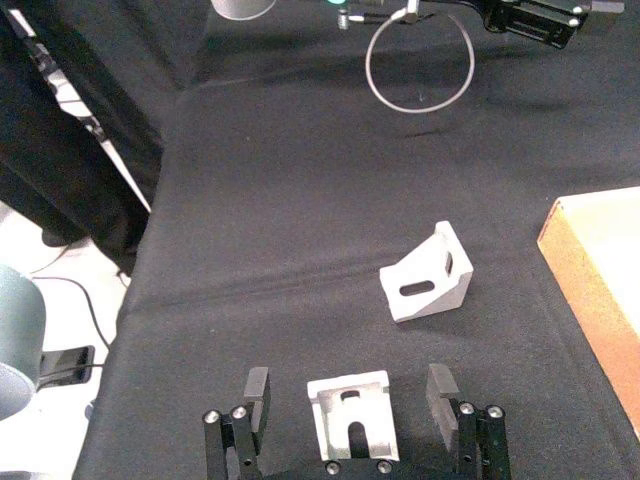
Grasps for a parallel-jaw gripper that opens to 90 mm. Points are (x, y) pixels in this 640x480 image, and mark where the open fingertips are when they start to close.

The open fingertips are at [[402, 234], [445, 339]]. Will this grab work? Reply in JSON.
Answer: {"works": true}

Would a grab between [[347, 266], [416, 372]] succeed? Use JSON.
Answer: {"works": false, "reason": "misses"}

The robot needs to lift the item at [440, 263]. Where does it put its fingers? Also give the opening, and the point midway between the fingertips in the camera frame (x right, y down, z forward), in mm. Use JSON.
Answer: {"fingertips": [[415, 227], [458, 343]], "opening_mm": 80, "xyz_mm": [67, 23, 230]}

